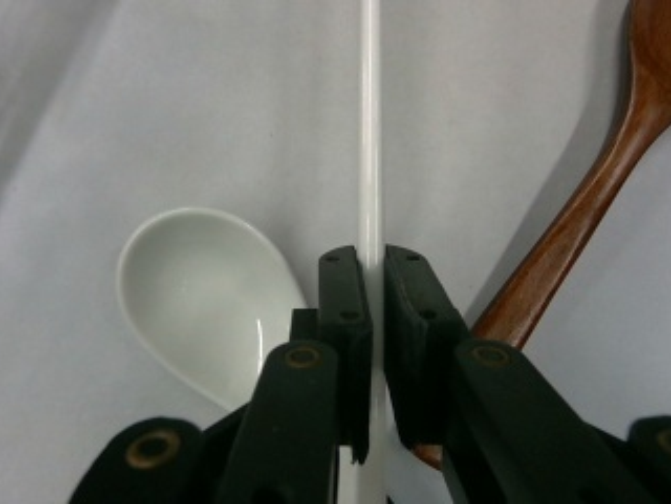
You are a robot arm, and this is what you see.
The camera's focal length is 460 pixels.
Query: how far the surface at (19, 307) from the surface at (378, 145)
(Unit: millimeters) Return JSON.
Result: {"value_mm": 115}
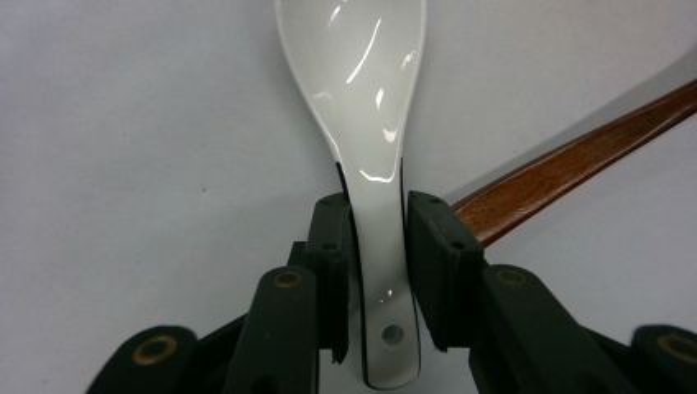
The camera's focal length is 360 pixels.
Query: how far the surface at (609, 64) from the surface at (73, 63)
(Unit: millimeters) Return JSON.
Result: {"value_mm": 171}
